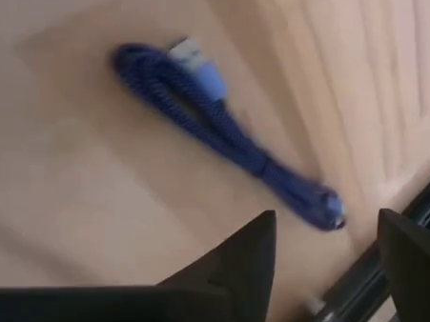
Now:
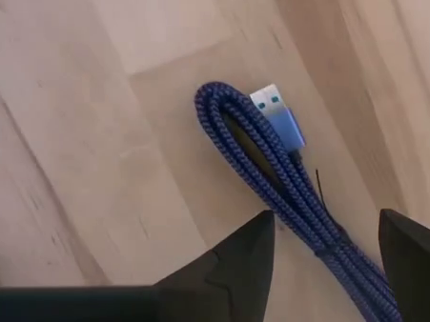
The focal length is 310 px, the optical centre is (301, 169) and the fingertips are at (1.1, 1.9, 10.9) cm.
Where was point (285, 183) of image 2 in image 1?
[221, 128]
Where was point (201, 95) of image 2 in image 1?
[133, 59]
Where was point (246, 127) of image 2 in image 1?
[186, 92]
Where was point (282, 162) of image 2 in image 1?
[217, 115]
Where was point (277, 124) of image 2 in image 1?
[202, 78]
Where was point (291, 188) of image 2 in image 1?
[226, 131]
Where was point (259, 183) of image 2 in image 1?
[199, 132]
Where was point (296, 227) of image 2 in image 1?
[235, 160]
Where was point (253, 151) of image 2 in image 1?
[192, 108]
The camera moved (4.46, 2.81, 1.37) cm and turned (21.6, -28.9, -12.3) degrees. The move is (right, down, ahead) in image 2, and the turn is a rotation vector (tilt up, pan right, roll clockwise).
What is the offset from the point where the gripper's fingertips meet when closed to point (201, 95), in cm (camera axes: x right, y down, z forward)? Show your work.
Same point in image 1: (133, 59)
Lens distortion: small
Corrected for the turn = (133, 59) rotated by (-21.6, 28.9, 12.3) degrees = (319, 174)
Shift in x = 319 - 201 = 118 px
Pixels from centre = 319 - 301 = 18 px
Depth = (focal length * move right - pixels from centre * move ahead) / shift = (310 * 4.46 - 18 * 1.37) / 118 = (1382.6 - 24.66) / 118 = 1357.94 / 118 = 11.5 cm
Right of the camera = (x - centre x) * depth / focal length = (201 - 301) * 11.5 / 310 = -3.7 cm
Down from the camera = (y - centre y) * depth / focal length = (95 - 169) * 11.5 / 310 = -2.7 cm
From the fingertips = (right, down, depth) - fingertips = (-3.7, -2.7, 11.5) - (1.1, 1.9, 10.9) = (-4.8, -4.6, 0.6) cm
Between the fingers? no
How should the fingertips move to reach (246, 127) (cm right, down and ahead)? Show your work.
Same point in image 1: (186, 92)
Lens distortion: small
Corrected for the turn = (186, 92) rotated by (-21.6, 28.9, 12.3) degrees = (354, 208)
Shift in x = 354 - 246 = 108 px
Pixels from centre = 354 - 301 = 53 px
Depth = (focal length * move right - pixels from centre * move ahead) / shift = (310 * 4.46 - 53 * 1.37) / 108 = (1382.6 - 72.61) / 108 = 1309.99 / 108 = 12.1 cm
Right of the camera = (x - centre x) * depth / focal length = (246 - 301) * 12.1 / 310 = -2.1 cm
Down from the camera = (y - centre y) * depth / focal length = (127 - 169) * 12.1 / 310 = -1.6 cm
From the fingertips = (right, down, depth) - fingertips = (-2.1, -1.6, 12.1) - (1.1, 1.9, 10.9) = (-3.2, -3.5, 1.2) cm
Between the fingers? no
